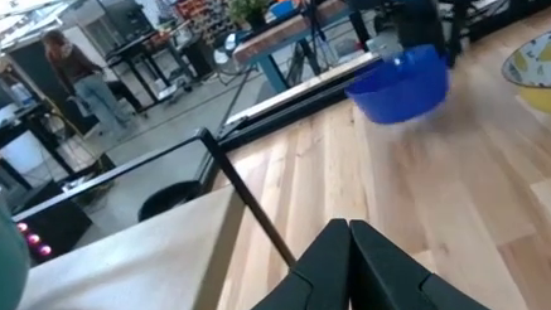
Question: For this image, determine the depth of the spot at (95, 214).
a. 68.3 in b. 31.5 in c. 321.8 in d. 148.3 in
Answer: d

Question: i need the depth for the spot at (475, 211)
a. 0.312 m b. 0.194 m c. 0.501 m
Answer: a

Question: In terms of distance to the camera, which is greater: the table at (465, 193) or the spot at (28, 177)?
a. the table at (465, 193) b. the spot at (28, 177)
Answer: b

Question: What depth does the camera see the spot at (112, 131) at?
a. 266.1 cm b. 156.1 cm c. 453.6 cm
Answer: c

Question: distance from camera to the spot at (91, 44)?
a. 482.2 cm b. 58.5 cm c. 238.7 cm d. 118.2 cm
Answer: a

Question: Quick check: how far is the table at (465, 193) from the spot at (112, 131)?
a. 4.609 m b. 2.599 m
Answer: a

